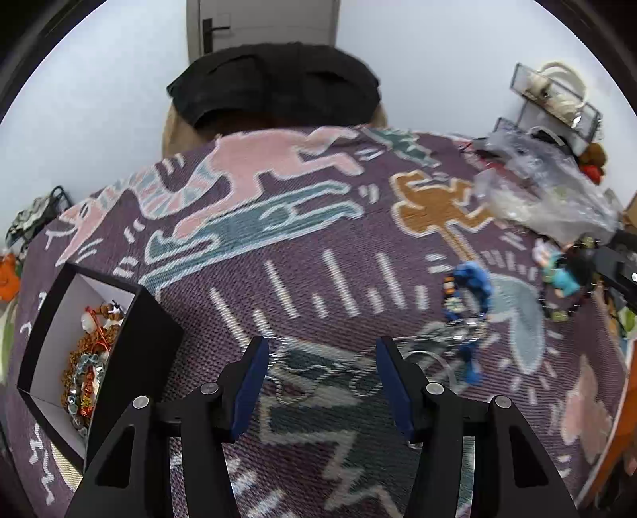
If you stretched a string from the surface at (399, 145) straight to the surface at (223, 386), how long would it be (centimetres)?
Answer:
39.5
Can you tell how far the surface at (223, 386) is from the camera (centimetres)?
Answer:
7.8
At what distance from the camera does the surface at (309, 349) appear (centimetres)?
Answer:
15.5
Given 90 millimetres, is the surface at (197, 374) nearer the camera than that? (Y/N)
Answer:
N
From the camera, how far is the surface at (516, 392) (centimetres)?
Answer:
13.6
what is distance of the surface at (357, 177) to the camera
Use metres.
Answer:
0.277
